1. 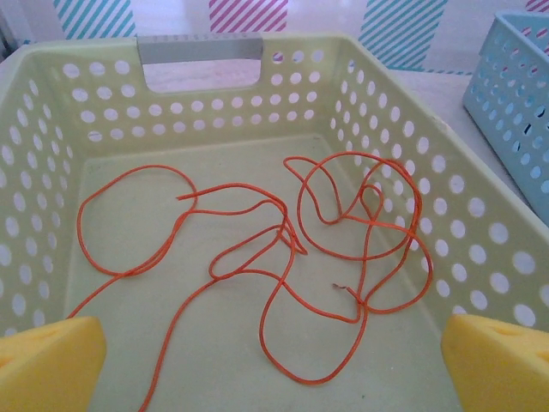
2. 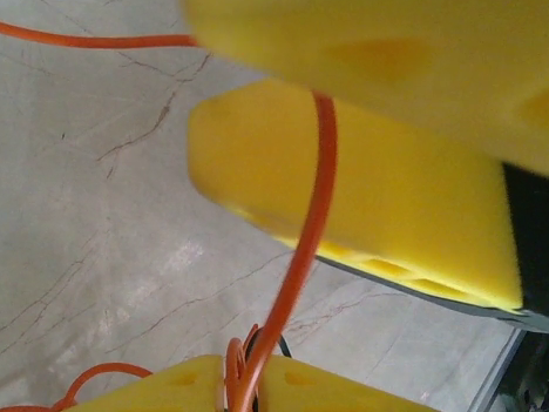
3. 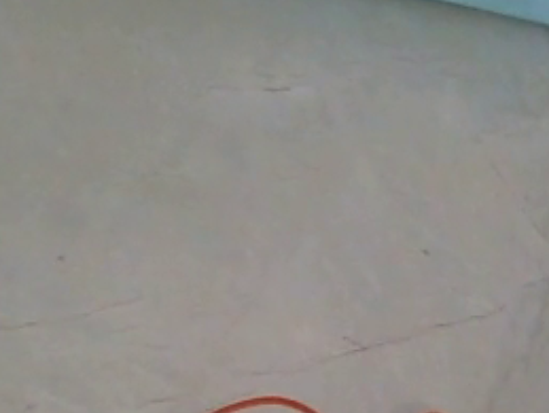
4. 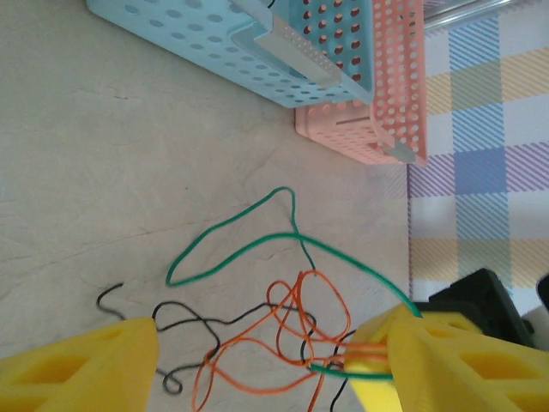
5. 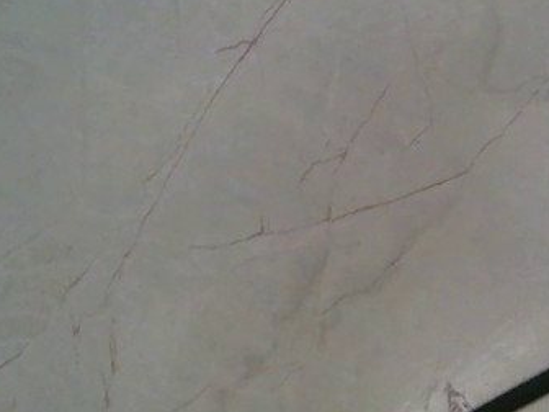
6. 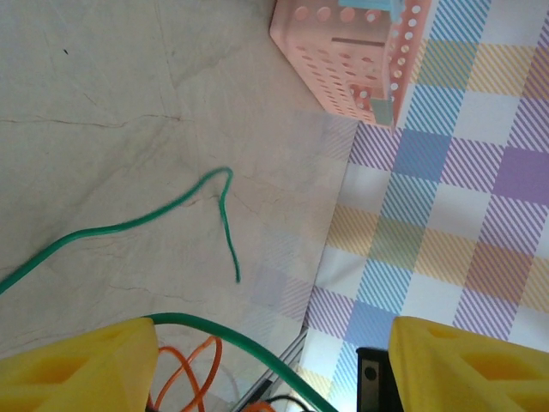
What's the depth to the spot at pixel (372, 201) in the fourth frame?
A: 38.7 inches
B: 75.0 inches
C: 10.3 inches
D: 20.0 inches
D
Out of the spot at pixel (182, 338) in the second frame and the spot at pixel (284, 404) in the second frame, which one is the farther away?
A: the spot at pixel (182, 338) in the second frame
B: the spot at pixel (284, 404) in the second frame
A
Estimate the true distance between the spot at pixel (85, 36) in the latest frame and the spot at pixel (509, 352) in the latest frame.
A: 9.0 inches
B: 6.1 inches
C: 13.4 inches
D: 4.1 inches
B
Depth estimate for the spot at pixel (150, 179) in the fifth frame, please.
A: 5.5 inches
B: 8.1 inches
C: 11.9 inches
A
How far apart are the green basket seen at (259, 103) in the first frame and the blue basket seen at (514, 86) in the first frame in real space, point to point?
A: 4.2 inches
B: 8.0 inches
B
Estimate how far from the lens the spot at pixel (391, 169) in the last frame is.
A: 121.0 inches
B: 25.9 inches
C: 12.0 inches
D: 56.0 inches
B
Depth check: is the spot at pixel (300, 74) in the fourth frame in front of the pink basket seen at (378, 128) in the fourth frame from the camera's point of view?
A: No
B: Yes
B
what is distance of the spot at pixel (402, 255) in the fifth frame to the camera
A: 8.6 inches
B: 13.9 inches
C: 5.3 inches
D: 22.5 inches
C
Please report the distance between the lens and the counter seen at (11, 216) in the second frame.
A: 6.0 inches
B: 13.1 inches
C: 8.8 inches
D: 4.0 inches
D
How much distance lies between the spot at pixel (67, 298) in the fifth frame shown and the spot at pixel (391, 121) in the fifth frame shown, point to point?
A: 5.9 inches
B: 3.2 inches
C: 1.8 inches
B
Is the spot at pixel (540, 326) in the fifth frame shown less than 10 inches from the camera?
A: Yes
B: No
A
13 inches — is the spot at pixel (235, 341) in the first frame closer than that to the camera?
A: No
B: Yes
B
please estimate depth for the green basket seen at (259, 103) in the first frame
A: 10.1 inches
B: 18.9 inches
A
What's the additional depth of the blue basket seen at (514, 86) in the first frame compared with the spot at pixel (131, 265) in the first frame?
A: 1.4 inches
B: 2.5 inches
B
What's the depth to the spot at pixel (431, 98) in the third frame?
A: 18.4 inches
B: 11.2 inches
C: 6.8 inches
B
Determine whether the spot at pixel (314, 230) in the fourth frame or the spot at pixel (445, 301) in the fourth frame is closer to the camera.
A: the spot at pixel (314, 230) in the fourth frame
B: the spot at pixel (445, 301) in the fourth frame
B
